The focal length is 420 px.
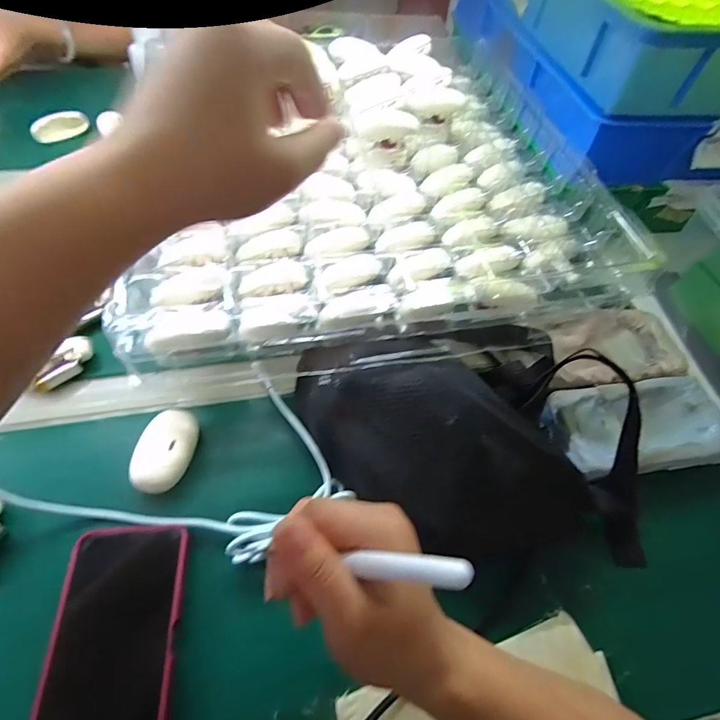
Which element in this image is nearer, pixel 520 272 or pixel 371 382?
pixel 371 382

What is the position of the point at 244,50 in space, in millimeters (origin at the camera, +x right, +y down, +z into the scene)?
(-47, -127, 172)

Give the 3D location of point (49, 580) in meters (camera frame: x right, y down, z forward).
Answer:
(-0.240, 0.170, 0.324)

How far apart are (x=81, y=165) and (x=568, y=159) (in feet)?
1.525

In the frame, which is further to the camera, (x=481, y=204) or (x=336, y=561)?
(x=481, y=204)

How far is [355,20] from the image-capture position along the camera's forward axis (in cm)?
77.5

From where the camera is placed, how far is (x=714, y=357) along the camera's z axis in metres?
0.439

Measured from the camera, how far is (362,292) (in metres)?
0.370

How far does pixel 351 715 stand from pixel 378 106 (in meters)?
0.558

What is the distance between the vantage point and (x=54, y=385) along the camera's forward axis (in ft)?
1.272

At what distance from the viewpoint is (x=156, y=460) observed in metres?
0.340

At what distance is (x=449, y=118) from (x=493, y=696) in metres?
0.534

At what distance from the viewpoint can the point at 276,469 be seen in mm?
399

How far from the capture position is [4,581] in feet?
1.044

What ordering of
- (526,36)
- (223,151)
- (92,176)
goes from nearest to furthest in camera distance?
(92,176), (223,151), (526,36)

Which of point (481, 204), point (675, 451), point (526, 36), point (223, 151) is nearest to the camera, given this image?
point (223, 151)

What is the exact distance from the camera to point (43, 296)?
16.5 centimetres

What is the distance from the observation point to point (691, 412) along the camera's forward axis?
397mm

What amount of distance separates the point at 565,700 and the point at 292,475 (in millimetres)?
255

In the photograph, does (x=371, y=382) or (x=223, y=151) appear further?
(x=371, y=382)

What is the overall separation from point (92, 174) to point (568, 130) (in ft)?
1.557

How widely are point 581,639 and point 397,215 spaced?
16.02 inches

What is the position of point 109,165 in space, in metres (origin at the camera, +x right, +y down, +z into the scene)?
(-0.096, -0.075, 0.161)
